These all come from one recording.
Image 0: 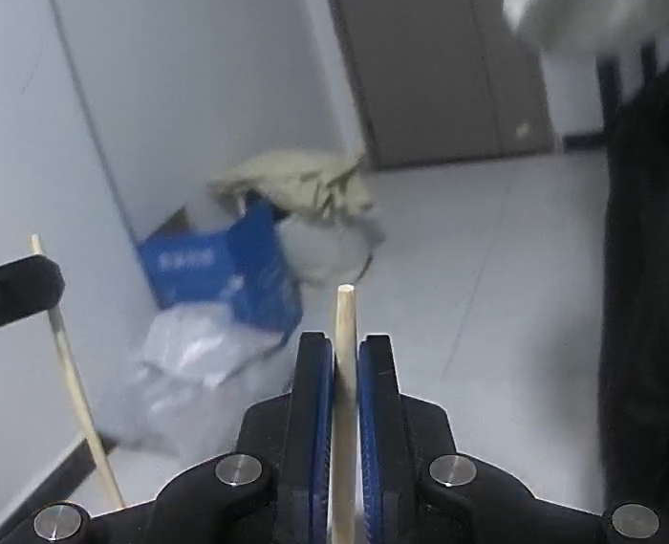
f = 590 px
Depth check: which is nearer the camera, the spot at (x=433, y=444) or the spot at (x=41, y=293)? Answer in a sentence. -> Weighing the spot at (x=433, y=444) against the spot at (x=41, y=293) for camera distance, the nearer is the spot at (x=433, y=444).
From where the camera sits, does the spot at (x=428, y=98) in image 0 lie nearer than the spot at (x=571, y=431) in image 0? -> No.
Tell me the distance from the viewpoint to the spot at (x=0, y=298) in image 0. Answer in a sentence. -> Seen from the camera, the spot at (x=0, y=298) in image 0 lies at a depth of 6.7 inches.
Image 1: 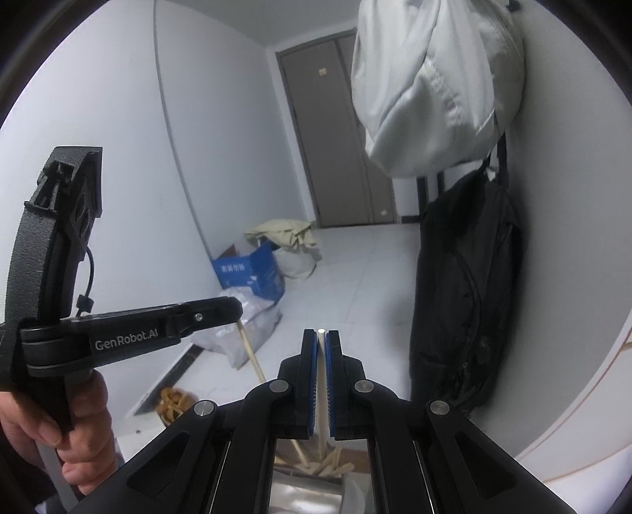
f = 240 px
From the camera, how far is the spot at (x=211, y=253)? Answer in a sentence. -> Relative to the camera, the spot at (x=211, y=253) sits at a depth of 51.6 inches.
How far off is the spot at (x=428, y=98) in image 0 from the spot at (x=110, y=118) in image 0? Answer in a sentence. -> The 3D distance between the spot at (x=110, y=118) in image 0 and the spot at (x=428, y=98) in image 0 comes to 56.9 inches.
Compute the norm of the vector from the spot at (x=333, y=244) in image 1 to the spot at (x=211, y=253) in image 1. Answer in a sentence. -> The Euclidean distance from the spot at (x=333, y=244) in image 1 to the spot at (x=211, y=253) in image 1 measures 41.8 inches.
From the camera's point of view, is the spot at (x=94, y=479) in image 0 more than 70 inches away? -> No.
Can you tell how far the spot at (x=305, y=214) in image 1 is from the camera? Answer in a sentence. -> In camera coordinates, the spot at (x=305, y=214) in image 1 has a depth of 95.0 inches.
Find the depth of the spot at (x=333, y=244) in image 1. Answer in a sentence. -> The estimated depth of the spot at (x=333, y=244) in image 1 from the camera is 81.3 inches.
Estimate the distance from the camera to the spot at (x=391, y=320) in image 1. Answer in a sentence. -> The spot at (x=391, y=320) in image 1 sits 44.0 inches from the camera.
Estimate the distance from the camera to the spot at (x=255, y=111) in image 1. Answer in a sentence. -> In camera coordinates, the spot at (x=255, y=111) in image 1 has a depth of 63.4 inches.
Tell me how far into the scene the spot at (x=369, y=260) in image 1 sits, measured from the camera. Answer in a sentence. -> The spot at (x=369, y=260) in image 1 has a depth from the camera of 66.6 inches.
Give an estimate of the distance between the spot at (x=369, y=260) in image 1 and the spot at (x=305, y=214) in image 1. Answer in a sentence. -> The distance of the spot at (x=369, y=260) in image 1 from the spot at (x=305, y=214) in image 1 is about 39.8 inches.
